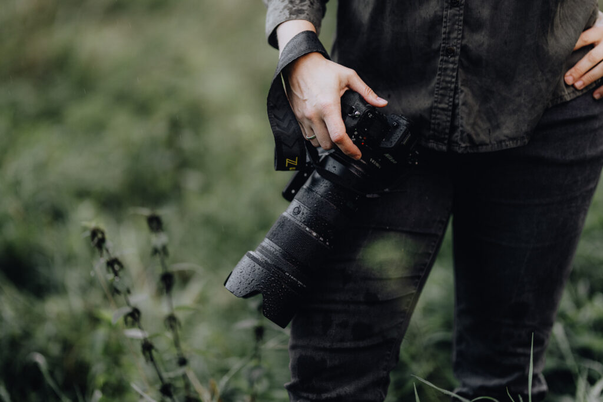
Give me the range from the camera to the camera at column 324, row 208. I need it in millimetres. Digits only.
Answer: 710
